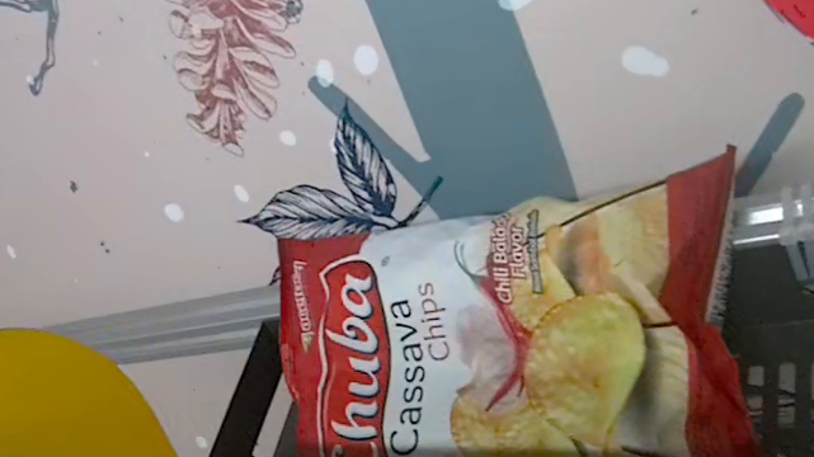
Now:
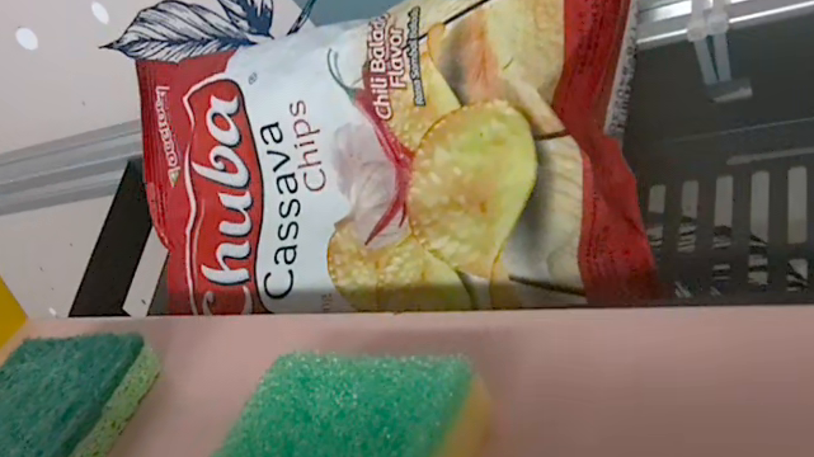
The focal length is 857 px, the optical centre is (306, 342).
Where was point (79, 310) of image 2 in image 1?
[222, 455]
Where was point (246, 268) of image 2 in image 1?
[374, 425]
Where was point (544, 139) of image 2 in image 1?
[652, 327]
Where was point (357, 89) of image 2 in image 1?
[481, 276]
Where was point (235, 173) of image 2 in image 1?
[366, 341]
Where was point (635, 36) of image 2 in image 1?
[732, 238]
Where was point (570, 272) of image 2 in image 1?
[678, 445]
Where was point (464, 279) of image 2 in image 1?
[578, 447]
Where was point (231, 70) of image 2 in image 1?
[365, 253]
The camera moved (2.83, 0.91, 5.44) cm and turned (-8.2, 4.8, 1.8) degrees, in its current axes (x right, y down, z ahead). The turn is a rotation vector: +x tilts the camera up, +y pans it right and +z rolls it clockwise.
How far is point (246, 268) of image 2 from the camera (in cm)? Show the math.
In image 1: (374, 425)
Lens distortion: small
Without the rotation = (374, 425) rotated by (8.2, -4.8, -1.8) degrees = (302, 301)
Parallax in x = 302 - 246 = 56 px
Pixels from centre = 302 - 306 = -4 px
Depth = (focal length × move right - pixels from centre × move ahead) / parallax = (857 × 2.83 - (-4) × 5.44) / 56 = (2425.31 - (-21.76)) / 56 = 2447.07 / 56 = 43.7 cm
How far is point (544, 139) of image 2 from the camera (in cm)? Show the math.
In image 1: (652, 327)
Lens distortion: small, but non-square pixels can throw off triangulation
Depth by eye ≈ 34.7 cm
